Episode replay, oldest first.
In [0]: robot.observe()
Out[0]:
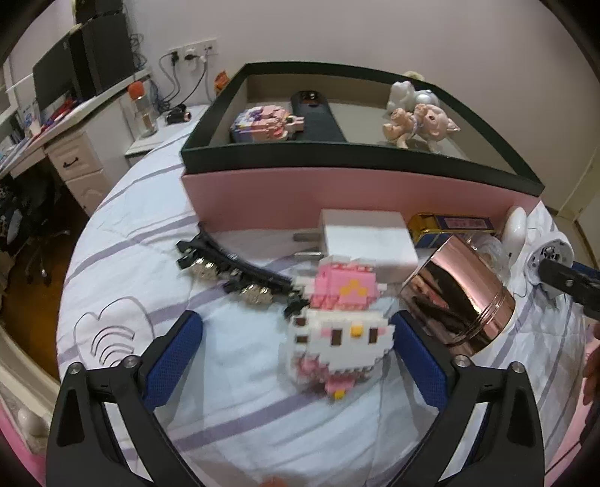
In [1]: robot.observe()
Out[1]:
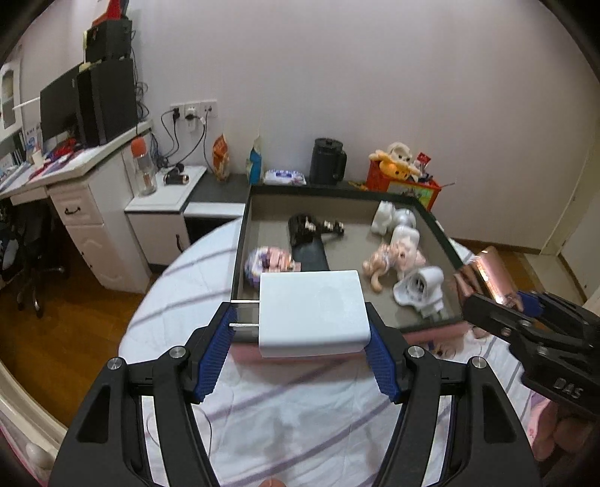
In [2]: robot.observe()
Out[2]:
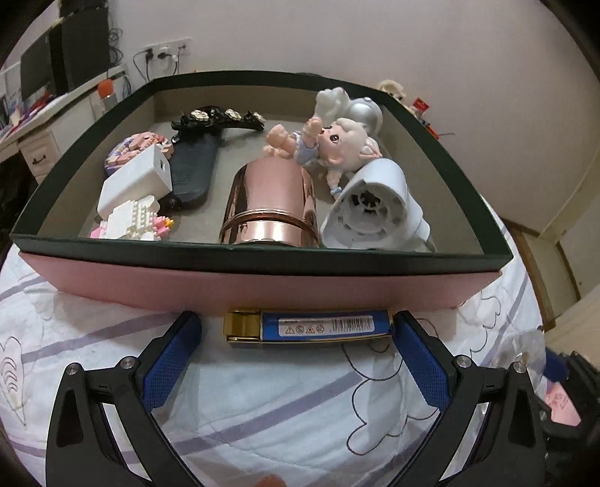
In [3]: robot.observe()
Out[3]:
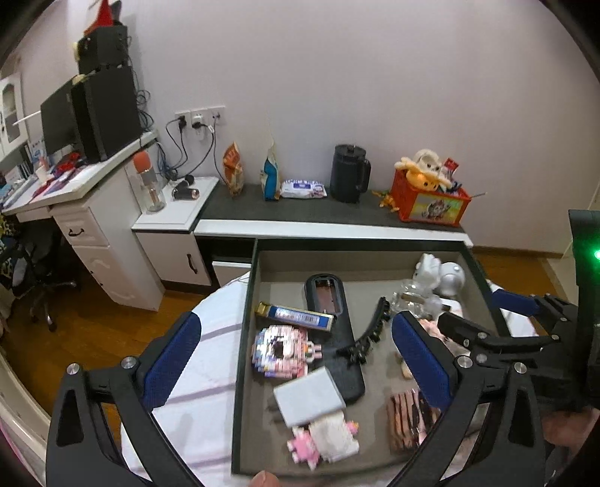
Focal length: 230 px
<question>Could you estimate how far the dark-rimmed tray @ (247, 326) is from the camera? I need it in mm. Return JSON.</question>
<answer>{"value_mm": 190}</answer>
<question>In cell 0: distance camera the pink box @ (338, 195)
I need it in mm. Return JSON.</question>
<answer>{"value_mm": 118}</answer>
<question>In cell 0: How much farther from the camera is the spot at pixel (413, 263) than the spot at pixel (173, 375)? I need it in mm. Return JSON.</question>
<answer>{"value_mm": 34}</answer>
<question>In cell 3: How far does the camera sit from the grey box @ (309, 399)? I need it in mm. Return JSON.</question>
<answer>{"value_mm": 155}</answer>
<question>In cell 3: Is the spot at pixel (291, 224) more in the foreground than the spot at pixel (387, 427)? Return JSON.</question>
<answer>{"value": false}</answer>
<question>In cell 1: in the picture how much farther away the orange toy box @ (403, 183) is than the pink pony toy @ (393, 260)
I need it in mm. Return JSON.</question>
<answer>{"value_mm": 648}</answer>
